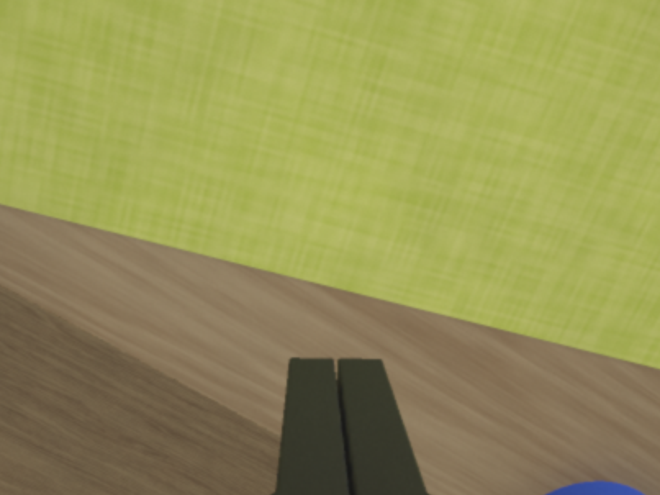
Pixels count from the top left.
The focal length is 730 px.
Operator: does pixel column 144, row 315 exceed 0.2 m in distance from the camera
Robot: Yes
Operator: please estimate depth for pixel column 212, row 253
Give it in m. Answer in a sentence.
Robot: Its depth is about 0.330 m.
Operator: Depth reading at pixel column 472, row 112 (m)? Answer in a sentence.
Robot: That's 0.313 m.
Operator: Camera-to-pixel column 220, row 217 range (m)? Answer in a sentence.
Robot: It's 0.323 m away.
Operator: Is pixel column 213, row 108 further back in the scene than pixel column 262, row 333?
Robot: No
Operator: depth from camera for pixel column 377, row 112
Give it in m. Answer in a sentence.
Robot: It's roughly 0.310 m from the lens.
